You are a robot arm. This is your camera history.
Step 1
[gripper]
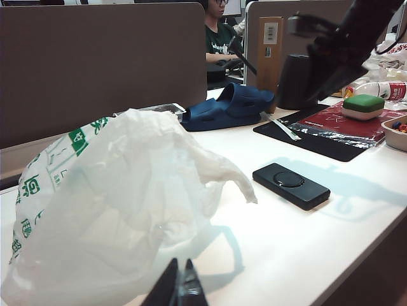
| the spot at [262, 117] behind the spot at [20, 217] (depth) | 58.1 cm. |
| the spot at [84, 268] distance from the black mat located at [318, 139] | 64.0 cm. |
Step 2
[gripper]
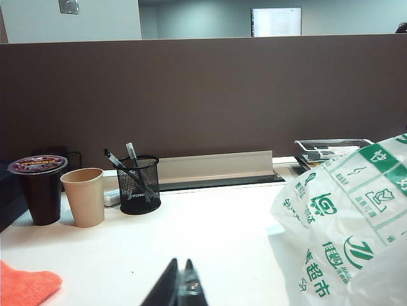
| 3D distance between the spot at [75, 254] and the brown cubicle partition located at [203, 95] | 46.7 cm. |
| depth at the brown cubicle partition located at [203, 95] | 74.7 cm. |
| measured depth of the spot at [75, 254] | 45.6 cm. |
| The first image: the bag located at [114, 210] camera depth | 32.0 cm. |
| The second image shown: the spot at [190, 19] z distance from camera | 474.6 cm. |
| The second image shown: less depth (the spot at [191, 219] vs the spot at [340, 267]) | The spot at [340, 267]. |
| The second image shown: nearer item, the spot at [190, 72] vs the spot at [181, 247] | The spot at [181, 247]. |
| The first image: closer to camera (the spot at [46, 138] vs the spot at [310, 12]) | The spot at [46, 138]. |
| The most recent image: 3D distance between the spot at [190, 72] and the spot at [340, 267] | 57.3 cm. |
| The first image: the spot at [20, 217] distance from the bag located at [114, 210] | 12.9 cm. |
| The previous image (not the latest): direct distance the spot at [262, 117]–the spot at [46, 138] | 61.7 cm. |
